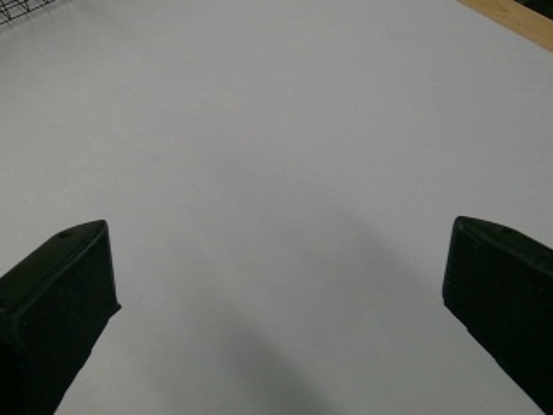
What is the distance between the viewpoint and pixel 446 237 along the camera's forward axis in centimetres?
19.7

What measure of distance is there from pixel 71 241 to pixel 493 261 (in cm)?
8.9

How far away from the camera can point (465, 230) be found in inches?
3.52

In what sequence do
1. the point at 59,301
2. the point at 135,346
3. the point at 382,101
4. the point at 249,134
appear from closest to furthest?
the point at 59,301, the point at 135,346, the point at 249,134, the point at 382,101

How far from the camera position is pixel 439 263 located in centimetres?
18.9

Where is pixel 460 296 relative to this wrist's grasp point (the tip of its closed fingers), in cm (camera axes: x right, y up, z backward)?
(4.4, -1.5, 2.0)

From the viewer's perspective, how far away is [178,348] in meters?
0.153

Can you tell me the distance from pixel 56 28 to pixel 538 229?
12.09 inches

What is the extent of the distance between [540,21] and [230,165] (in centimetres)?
29.4

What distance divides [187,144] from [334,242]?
0.093 meters

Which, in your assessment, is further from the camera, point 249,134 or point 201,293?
point 249,134

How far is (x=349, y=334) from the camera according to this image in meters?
0.166

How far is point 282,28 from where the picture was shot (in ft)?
0.843

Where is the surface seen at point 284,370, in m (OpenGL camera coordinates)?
(0.003, -0.067, -0.155)

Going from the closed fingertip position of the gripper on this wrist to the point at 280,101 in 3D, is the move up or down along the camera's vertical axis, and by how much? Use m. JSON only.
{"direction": "up", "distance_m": 0.070}

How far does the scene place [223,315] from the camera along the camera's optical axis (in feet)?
0.531

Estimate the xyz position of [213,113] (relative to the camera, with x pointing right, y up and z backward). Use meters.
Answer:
(-0.037, 0.054, -0.214)

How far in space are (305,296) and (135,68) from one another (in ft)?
0.549

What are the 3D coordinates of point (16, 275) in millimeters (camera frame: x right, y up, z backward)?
(-47, -12, -64)

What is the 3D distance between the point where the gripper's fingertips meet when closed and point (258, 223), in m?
0.073

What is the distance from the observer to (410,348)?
168 mm

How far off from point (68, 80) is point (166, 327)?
0.157 meters

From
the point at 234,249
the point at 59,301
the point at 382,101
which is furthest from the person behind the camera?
the point at 382,101

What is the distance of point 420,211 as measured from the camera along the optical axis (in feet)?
0.662

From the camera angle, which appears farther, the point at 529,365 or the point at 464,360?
the point at 464,360

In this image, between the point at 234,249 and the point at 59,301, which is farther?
the point at 234,249

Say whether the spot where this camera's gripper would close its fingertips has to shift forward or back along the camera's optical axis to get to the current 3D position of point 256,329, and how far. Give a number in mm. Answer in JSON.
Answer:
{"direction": "forward", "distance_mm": 49}
